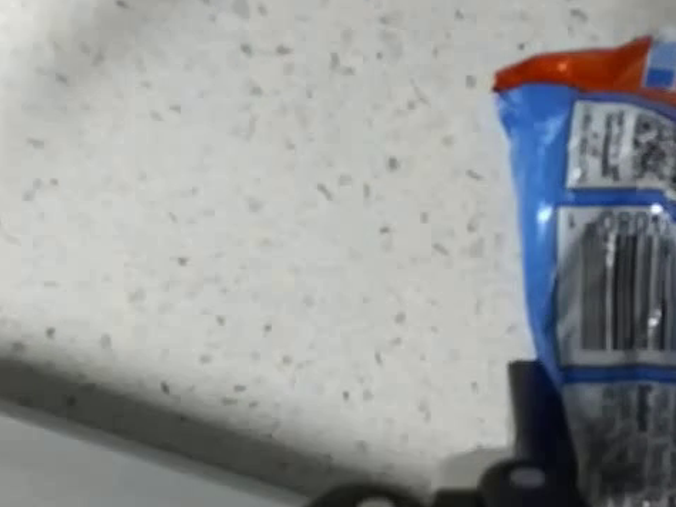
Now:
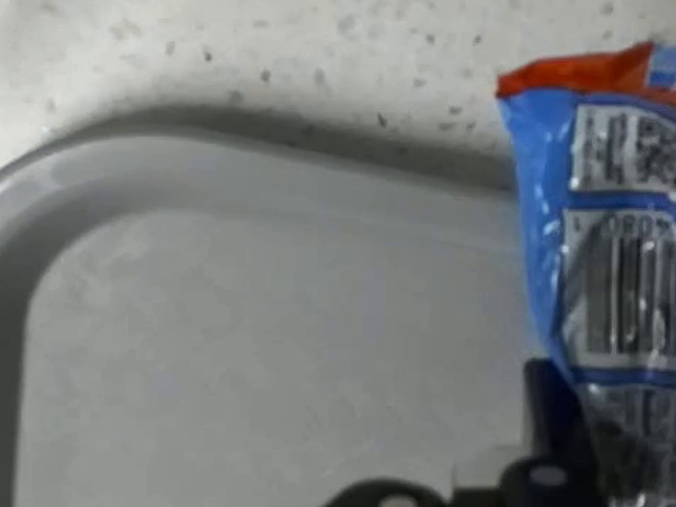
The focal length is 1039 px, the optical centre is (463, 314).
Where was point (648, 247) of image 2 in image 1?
moved
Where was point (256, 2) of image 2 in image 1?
[45, 264]
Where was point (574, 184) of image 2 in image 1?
moved
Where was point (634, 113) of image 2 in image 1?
moved
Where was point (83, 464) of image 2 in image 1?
out of view
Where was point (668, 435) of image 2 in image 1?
moved
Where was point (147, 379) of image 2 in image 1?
out of view
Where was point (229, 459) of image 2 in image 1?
out of view
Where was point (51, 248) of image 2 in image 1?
out of view
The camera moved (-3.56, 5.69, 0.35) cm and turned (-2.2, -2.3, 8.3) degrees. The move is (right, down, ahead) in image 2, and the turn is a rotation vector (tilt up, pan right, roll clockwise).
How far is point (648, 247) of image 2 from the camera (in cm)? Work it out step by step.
Same point in image 1: it moved, so can't triangulate
Estimated depth: about 14.6 cm
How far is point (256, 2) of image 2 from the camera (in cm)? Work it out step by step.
Same point in image 1: (45, 264)
Lens distortion: small
Corrected for the turn = (45, 264) rotated by (2.2, 2.3, -8.3) degrees = (86, 282)
Shift in y = 282 - 2 = 280 px
Pixels from centre = 282 - 314 = -32 px
Depth = (focal length * move down - pixels from centre * move ahead) / shift = (1039 * 5.69 - (-32) * 0.35) / 280 = (5911.91 - (-11.2)) / 280 = 5923.11 / 280 = 21.2 cm
